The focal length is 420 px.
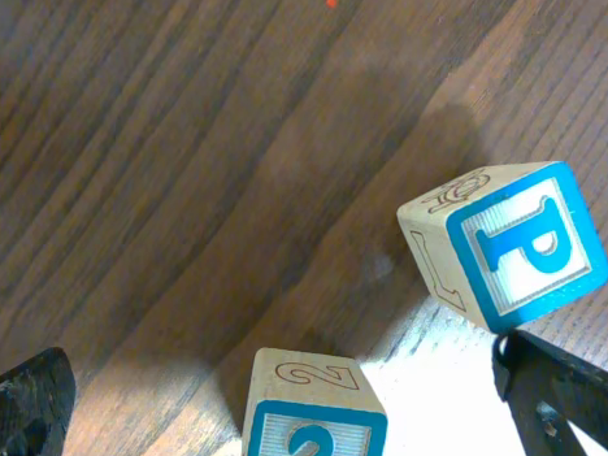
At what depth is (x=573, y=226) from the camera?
0.305 feet

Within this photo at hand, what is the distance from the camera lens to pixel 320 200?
0.12 m

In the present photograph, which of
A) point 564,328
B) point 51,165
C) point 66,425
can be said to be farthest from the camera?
point 564,328

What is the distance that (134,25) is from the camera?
10.8cm

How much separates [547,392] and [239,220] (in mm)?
79

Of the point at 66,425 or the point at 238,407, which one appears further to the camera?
the point at 238,407

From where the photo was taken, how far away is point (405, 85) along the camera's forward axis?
0.12 meters

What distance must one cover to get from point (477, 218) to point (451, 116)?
0.04 meters

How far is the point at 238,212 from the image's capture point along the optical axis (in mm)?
115

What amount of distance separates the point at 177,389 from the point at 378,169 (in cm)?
8.4

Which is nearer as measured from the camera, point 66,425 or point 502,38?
point 66,425

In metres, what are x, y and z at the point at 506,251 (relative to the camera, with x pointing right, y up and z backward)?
(0.043, -0.005, -0.092)

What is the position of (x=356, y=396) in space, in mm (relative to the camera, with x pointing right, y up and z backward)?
(12, -38, -97)

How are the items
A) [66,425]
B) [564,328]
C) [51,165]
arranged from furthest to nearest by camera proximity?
1. [564,328]
2. [51,165]
3. [66,425]

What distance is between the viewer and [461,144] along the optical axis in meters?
0.12

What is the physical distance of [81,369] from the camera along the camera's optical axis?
0.373 feet

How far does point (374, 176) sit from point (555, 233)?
1.80 inches

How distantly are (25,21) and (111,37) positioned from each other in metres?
0.02

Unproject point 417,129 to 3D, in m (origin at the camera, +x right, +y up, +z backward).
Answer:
(0.031, 0.028, -0.119)

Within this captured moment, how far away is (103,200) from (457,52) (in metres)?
0.11

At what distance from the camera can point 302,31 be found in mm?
114

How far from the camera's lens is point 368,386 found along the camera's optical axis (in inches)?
4.11
